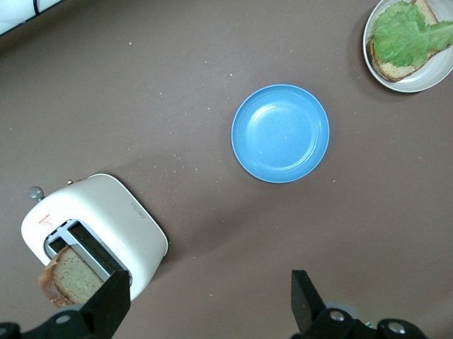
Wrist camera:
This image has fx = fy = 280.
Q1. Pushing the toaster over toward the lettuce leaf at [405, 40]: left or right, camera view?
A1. Right

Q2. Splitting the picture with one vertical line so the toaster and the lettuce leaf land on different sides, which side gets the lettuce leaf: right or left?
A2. Right

